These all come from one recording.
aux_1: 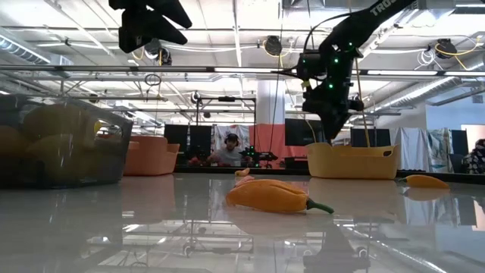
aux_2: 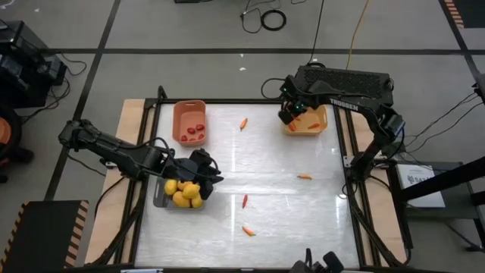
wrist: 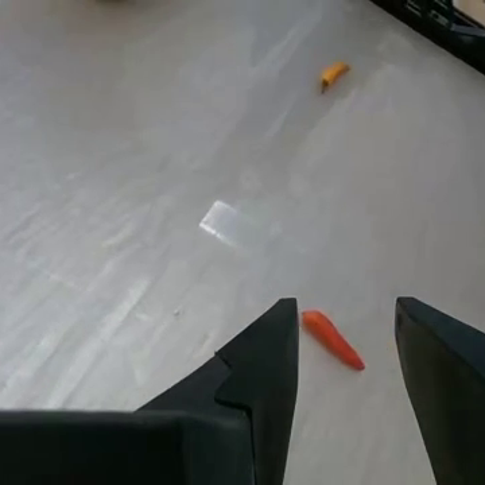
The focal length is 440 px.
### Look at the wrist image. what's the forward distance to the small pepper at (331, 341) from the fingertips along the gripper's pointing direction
Approximately 17.0cm.

